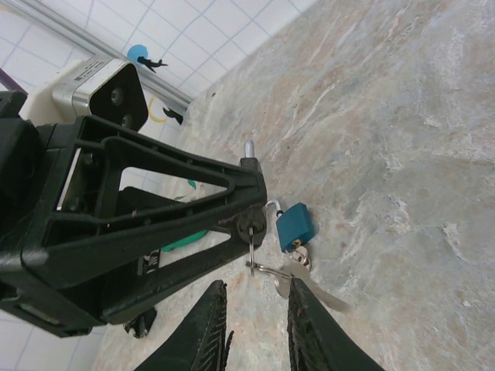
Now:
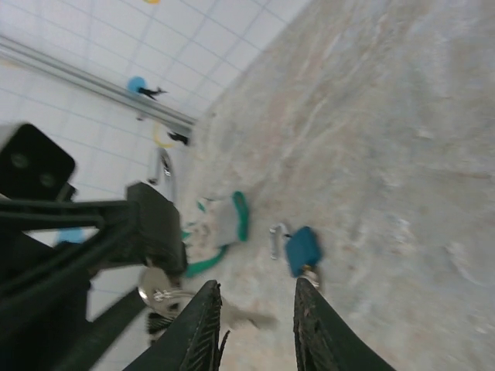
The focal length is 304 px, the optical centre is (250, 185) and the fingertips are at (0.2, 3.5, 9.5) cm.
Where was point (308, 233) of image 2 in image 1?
[302, 210]
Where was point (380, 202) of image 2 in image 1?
[380, 184]
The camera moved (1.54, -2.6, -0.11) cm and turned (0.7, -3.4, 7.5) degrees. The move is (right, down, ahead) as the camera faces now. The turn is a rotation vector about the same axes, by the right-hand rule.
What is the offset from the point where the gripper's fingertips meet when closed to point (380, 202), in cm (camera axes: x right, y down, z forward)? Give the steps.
In image 1: (380, 184)
Lens distortion: small
With the camera's turn undone = (380, 184) rotated by (-0.7, 3.4, -7.5) degrees = (401, 169)
Shift in y = 169 − 202 = -33 px
Pixels from centre = 169 − 185 = -16 px
Depth = (focal length × move down − pixels from centre × move ahead) / shift = (304 × (-2.6) − (-16) × (-0.11)) / (-33) = (-790.4 − 1.76) / (-33) = -792.16 / (-33) = 24.0 cm
Right of the camera = (x − centre x) × depth / focal length = (380 − 250) × 24.0 / 304 = 10.3 cm
Down from the camera = (y − centre y) × depth / focal length = (202 − 185) × 24.0 / 304 = 1.3 cm
Offset = (right, down, depth) − fingertips = (10.3, 1.3, 24.0) − (0.2, 3.5, 9.5) = (10.1, -2.2, 14.5) cm
Between the fingers? no
